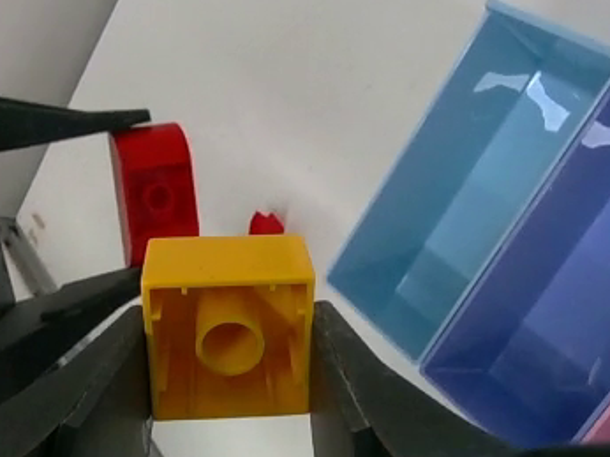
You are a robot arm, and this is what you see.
Q: A laser rangefinder at the camera fires one pulse that strikes both the red lego at (152, 161) and the yellow lego at (226, 300). Does the reflection off the red lego at (152, 161) come back later?
A: Yes
Q: Taking min over x of the image's centre point and the red lego at (152, 161), which would be picked, the centre or the object?
A: The object
Q: If you set aside whichever of the red lego at (152, 161) and the yellow lego at (226, 300) is farther from the camera, is the red lego at (152, 161) what remains?
A: No
